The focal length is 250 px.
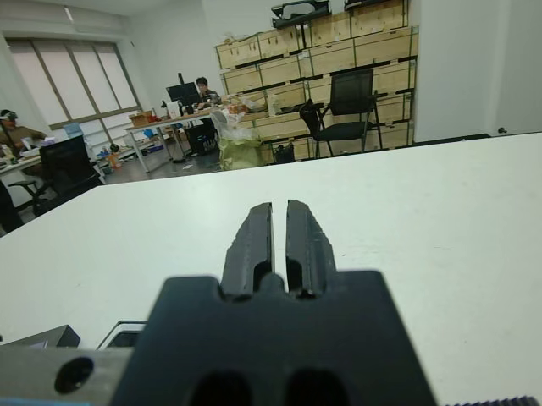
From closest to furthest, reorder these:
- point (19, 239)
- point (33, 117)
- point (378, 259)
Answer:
point (378, 259) → point (19, 239) → point (33, 117)

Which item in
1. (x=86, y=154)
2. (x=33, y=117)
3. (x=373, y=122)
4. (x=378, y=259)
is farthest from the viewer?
(x=33, y=117)

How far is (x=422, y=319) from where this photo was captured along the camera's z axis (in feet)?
0.730

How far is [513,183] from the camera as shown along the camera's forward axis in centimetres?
38.3

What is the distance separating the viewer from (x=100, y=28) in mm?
4104

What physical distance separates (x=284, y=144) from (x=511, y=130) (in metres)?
2.131

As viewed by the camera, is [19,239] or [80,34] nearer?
[19,239]

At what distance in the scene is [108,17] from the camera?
4.205 metres

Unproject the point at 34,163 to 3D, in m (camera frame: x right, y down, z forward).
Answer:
(-2.213, -0.483, 2.213)

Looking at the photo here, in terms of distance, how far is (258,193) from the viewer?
54.5 centimetres

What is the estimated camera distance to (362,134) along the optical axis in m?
2.183

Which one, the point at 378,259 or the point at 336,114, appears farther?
the point at 336,114

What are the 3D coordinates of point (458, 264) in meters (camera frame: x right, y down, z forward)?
(0.192, 0.051, 0.269)

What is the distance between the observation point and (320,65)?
2573 mm

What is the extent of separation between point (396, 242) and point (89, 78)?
18.898ft

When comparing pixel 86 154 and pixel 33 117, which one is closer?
pixel 86 154

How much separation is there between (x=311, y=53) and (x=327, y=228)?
2764mm

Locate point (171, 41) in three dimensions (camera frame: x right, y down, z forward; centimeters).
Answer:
(-179.1, -290.1, 412.0)

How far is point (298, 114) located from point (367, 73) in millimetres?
746

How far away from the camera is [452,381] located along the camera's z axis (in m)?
0.177

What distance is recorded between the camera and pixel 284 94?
111.30 inches

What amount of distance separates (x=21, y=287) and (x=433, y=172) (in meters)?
0.732

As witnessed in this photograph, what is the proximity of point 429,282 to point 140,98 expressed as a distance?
5909 millimetres
